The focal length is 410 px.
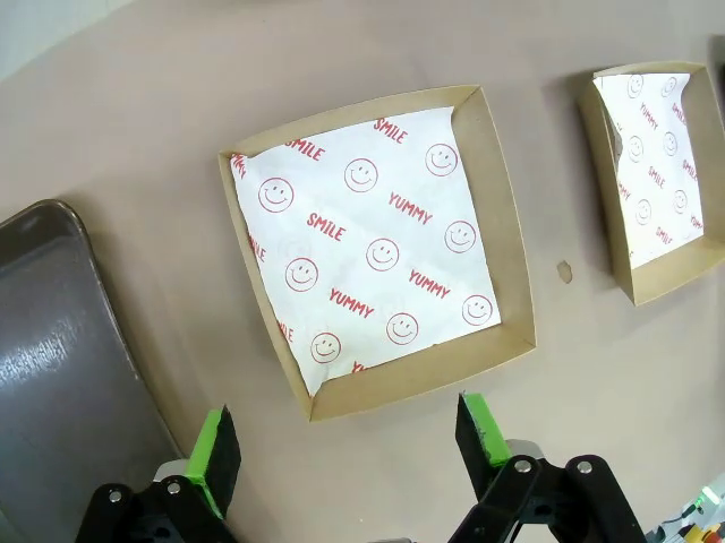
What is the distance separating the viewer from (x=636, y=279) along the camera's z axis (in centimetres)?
23.4

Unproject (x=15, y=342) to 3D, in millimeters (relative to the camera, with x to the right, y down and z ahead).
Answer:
(-230, 42, 207)

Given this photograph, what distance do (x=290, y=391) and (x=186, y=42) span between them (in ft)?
0.696

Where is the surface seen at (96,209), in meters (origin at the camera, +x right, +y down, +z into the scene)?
(-0.149, -0.040, 0.203)

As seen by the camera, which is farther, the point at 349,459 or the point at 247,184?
the point at 349,459

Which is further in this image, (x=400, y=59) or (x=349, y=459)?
(x=349, y=459)

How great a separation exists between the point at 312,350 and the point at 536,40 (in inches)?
9.20

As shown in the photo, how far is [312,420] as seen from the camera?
0.206 m

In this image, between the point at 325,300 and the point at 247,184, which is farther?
the point at 325,300

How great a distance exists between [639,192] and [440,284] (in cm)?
16.0

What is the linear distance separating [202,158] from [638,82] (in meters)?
0.275

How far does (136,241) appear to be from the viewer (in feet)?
0.685

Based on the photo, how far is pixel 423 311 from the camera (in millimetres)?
231

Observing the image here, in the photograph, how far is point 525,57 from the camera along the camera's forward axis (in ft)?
0.688

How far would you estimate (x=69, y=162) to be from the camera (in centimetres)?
19.5

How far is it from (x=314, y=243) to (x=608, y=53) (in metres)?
0.238

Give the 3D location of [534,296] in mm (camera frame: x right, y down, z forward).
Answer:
(111, 11, 240)

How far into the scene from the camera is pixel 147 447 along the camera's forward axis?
228mm

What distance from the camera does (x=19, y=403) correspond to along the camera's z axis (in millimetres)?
214

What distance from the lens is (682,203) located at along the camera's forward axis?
0.781 feet

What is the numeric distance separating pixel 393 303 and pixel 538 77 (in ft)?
0.541
